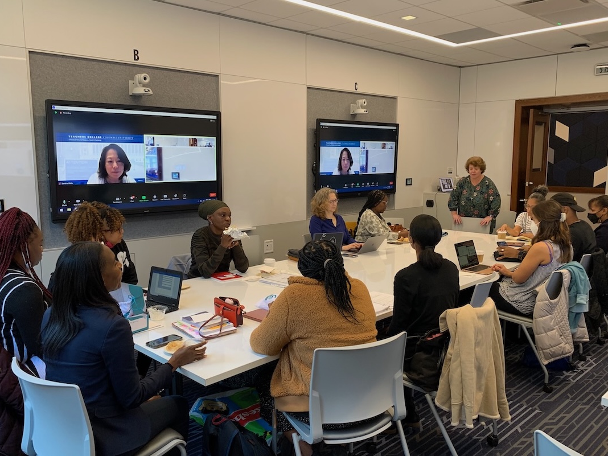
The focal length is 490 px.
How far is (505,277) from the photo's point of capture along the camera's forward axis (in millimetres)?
3855

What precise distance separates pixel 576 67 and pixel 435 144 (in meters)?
2.22

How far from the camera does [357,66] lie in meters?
6.61

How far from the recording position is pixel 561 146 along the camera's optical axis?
9.19 metres

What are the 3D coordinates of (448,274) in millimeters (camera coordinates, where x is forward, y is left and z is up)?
(2660, -780, -253)

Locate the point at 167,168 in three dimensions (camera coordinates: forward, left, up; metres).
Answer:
(4.74, 1.32, 0.58)

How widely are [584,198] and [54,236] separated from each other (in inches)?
338

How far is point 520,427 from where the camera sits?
2997mm

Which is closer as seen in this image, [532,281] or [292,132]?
[532,281]

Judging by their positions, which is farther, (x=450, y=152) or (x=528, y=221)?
(x=450, y=152)

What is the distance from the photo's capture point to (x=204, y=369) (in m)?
2.05

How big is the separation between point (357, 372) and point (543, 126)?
7612mm

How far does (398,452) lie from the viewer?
2.75 m

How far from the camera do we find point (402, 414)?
87.2 inches

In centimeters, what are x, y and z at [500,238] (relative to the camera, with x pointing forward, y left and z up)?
(516, -206, -11)

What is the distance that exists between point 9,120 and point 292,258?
2.48m

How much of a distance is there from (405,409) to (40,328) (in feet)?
5.41

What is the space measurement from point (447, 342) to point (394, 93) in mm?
5384

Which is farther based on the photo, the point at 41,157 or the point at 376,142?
the point at 376,142

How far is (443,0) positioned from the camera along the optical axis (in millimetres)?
4581

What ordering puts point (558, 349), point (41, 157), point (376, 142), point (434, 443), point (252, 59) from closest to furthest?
point (434, 443), point (558, 349), point (41, 157), point (252, 59), point (376, 142)

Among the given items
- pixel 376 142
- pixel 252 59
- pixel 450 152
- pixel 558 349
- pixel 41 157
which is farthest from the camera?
pixel 450 152

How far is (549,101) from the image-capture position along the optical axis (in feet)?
24.1
